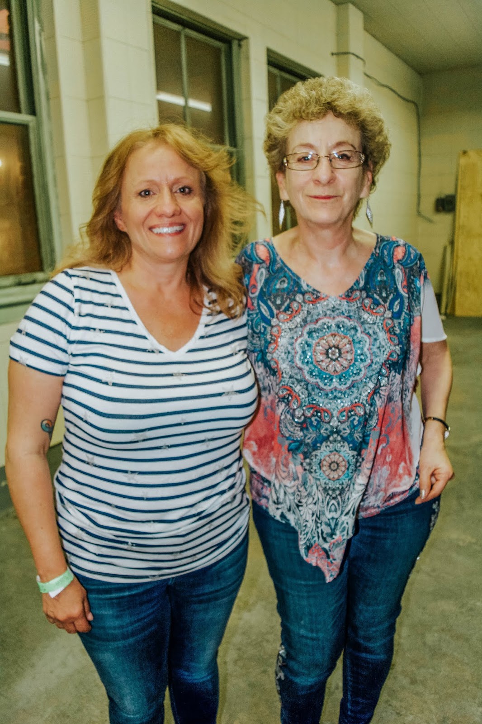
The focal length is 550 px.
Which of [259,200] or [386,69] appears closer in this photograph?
[259,200]

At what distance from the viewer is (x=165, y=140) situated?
113cm

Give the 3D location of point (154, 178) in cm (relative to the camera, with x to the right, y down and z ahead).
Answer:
(-18, -37, 112)

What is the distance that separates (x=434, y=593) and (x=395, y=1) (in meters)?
5.96

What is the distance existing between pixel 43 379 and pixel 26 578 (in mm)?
1657

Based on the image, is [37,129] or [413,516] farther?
[37,129]

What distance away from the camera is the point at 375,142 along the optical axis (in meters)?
1.21

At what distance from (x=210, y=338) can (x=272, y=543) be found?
49 centimetres

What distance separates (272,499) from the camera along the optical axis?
122 cm

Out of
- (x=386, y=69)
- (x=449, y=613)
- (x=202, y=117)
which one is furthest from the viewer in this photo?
(x=386, y=69)

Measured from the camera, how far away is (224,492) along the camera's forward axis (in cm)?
114

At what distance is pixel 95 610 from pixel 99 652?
85 millimetres

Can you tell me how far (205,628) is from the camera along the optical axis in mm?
1182

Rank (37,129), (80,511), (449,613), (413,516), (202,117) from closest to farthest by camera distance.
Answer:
(80,511), (413,516), (449,613), (37,129), (202,117)

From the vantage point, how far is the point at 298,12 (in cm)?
486

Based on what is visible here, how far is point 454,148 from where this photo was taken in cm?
843

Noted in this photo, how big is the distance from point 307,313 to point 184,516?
0.48 m

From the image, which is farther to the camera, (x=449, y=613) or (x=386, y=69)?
(x=386, y=69)

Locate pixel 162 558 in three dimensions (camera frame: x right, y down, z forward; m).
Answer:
(-0.16, 0.39, 1.08)

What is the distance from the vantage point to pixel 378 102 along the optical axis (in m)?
6.74

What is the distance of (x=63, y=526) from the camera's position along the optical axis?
1.08 meters

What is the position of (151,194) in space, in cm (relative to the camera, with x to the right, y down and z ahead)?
(-18, -34, 113)

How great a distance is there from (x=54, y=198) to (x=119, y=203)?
2.01m
